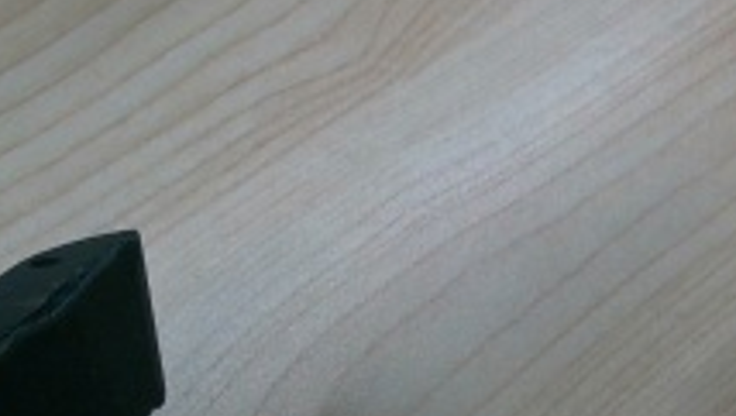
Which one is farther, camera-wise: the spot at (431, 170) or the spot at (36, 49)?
spot at (36, 49)
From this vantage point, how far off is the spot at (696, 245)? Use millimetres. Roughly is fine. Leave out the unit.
119
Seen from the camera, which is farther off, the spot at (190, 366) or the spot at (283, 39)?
spot at (283, 39)
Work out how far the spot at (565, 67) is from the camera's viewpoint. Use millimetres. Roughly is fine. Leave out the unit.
141
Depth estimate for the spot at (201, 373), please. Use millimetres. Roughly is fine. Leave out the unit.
123
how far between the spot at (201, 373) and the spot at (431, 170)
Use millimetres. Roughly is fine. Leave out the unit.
52
